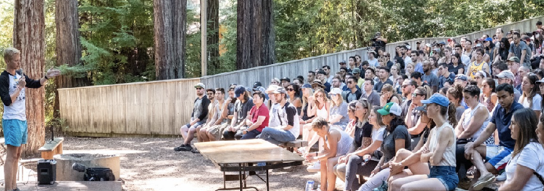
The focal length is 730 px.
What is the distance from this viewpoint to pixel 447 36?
87.8 ft

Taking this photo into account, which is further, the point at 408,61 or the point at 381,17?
the point at 381,17

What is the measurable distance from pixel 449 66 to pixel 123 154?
7223 mm

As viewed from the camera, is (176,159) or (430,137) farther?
(176,159)

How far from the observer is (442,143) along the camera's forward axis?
7.06 meters

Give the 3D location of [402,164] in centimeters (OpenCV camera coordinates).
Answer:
(137, 72, 756)

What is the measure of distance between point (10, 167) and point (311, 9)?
21.8 meters

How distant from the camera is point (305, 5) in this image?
29.4 m

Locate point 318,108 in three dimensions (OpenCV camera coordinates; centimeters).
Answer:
(81, 22, 1259)

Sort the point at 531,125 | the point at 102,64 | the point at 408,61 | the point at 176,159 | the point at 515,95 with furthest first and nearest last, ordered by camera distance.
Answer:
the point at 102,64 > the point at 408,61 > the point at 176,159 > the point at 515,95 > the point at 531,125

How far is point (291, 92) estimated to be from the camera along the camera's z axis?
13.6 m

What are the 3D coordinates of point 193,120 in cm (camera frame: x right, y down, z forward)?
(-166, 54, 1566)

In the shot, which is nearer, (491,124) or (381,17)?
(491,124)

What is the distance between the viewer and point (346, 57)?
73.6 ft

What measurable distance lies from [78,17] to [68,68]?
2.66m

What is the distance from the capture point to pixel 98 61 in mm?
23181

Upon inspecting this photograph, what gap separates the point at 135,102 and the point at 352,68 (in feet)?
18.3

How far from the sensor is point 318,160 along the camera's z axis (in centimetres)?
958

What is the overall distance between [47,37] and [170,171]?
48.1 ft

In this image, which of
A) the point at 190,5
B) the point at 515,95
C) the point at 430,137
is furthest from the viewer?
the point at 190,5

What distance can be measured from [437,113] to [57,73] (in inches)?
147

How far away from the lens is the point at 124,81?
24.6 m

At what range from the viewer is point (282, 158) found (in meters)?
7.99
